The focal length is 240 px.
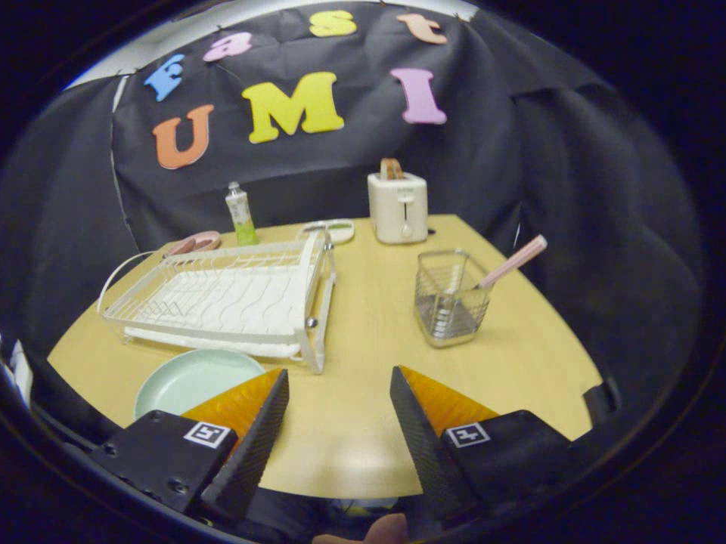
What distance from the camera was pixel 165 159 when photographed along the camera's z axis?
0.633 m

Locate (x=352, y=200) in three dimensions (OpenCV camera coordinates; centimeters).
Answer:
(-3.4, -27.8, 79.3)

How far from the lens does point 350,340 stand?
0.301 metres

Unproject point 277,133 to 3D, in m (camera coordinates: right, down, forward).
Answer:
(-0.276, -0.542, 0.654)

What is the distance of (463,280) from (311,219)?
645 millimetres

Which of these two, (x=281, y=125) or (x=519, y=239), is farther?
(x=519, y=239)

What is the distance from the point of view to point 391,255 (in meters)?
0.553

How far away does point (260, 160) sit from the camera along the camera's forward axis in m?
0.700

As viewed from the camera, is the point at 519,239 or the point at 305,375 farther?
the point at 519,239

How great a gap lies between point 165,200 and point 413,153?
994mm

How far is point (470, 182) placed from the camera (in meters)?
0.747

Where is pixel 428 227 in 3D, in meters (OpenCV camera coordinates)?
(0.203, -0.159, 0.721)

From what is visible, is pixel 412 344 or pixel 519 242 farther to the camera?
pixel 519 242

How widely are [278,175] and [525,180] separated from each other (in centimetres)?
88.1

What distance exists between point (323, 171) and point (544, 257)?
0.814 meters

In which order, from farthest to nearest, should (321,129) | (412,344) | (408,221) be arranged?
(321,129), (408,221), (412,344)

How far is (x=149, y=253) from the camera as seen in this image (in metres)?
0.825

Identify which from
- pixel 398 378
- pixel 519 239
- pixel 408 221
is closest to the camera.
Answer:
pixel 398 378

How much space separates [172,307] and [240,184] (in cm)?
57.7

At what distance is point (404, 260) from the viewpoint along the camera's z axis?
0.521 metres

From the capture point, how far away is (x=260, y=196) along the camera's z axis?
767mm

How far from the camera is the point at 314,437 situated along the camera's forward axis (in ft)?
0.551

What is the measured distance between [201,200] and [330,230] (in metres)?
0.557
